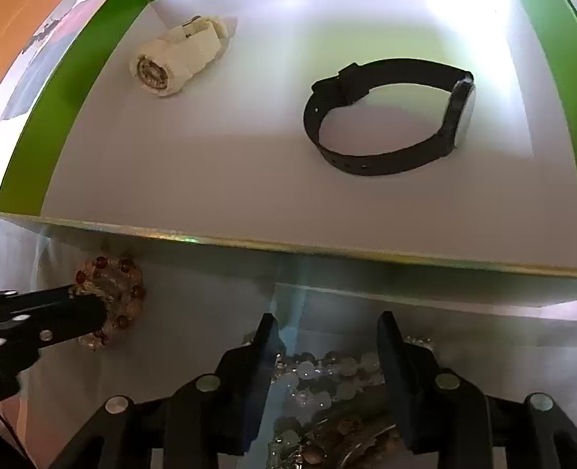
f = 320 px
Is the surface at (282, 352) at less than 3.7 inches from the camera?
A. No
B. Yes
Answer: A
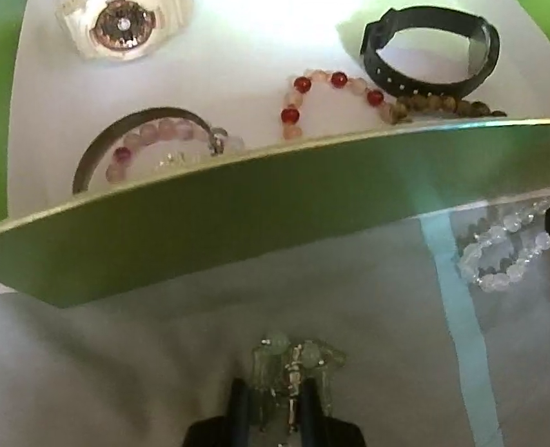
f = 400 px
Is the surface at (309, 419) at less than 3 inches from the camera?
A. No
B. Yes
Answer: A
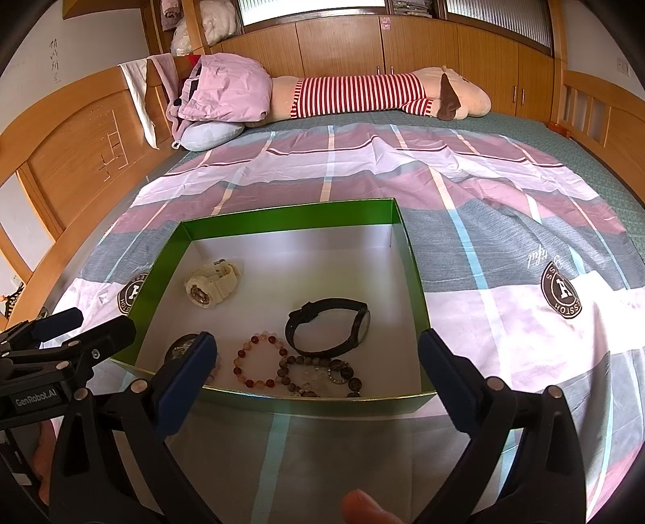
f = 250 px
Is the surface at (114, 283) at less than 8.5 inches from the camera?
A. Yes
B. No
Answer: B
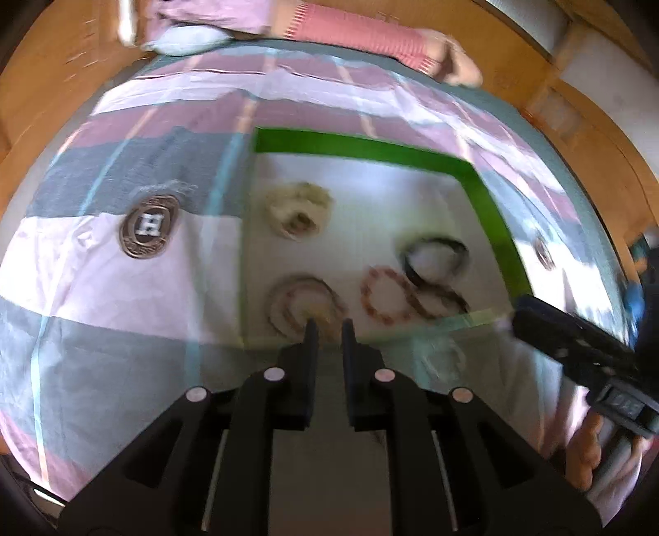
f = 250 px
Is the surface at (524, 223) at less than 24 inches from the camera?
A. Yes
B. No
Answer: A
